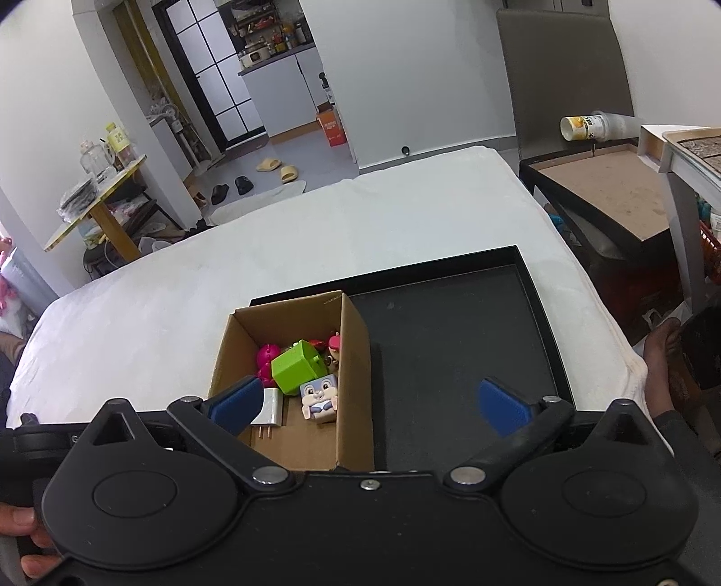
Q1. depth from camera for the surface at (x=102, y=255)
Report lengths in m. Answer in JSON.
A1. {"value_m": 1.299}

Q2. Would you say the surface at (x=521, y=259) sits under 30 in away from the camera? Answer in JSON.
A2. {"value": true}

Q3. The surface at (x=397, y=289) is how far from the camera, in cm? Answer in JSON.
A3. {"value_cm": 48.3}

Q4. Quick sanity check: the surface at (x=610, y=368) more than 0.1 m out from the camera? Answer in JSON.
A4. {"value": true}

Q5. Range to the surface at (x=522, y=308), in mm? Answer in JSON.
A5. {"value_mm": 402}

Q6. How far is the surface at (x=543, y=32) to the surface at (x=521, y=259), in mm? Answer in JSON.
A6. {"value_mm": 660}

